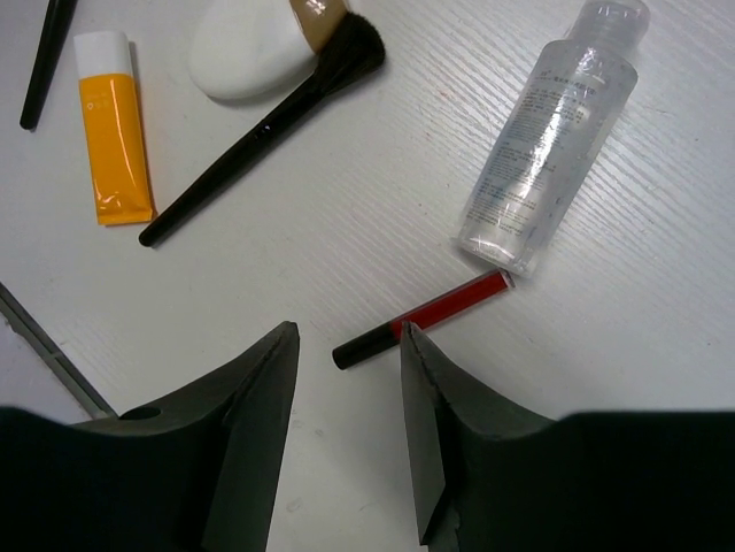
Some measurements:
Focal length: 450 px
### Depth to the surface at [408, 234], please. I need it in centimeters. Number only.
24.1

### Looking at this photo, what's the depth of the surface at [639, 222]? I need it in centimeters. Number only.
20.7

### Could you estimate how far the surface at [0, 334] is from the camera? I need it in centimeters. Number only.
33.9

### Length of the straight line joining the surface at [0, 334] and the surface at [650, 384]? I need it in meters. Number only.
0.433

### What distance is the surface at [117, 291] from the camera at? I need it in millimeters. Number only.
307

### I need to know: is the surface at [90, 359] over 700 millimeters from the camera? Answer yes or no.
No

